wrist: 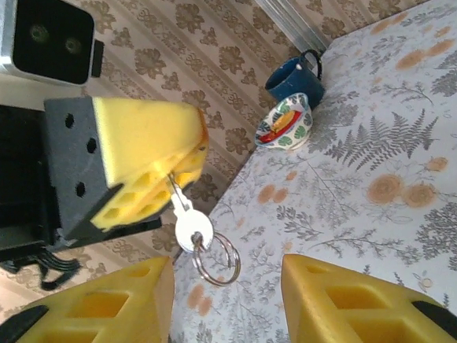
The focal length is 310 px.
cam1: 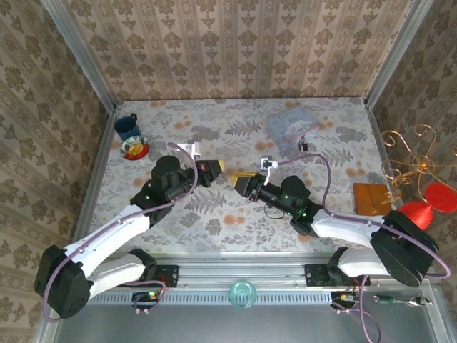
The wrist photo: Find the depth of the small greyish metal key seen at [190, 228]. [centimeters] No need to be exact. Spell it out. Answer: twelve centimetres
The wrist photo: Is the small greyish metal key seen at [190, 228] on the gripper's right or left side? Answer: left
